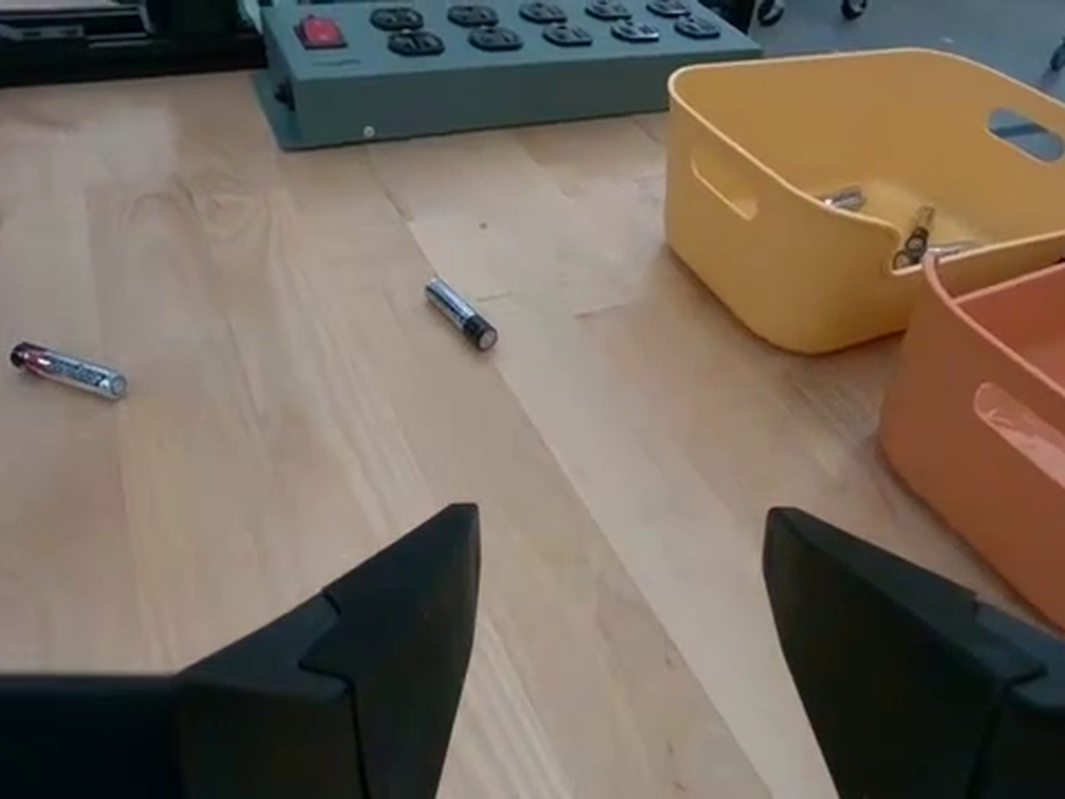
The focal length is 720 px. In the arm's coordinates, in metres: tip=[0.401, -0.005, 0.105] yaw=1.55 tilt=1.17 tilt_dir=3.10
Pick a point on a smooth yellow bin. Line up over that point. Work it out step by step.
Smooth yellow bin: pixel (886, 189)
Spot straight below the gripper: (581, 781)
Gap right in the image ≈ 0.188 m
Gap up in the image ≈ 0.328 m
Image right, in the arm's axes = (cos(yaw), sin(yaw)) = (cos(1.55), sin(1.55)) = (0.021, 1.000)
Image up, in the arm's axes = (-sin(yaw), cos(yaw)) = (-1.000, 0.021)
Move = gap right · image right + gap up · image up = 0.188 · (0.021, 1.000) + 0.328 · (-1.000, 0.021) = (-0.324, 0.195) m
New position = tip + move = (0.401, -0.005) + (-0.324, 0.195) = (0.077, 0.190) m
Length of the move = √((-0.324)² + 0.195²) = 0.378 m
Lined up before moving (within 0.02 m)? 0.378 ≥ 0.02, so no
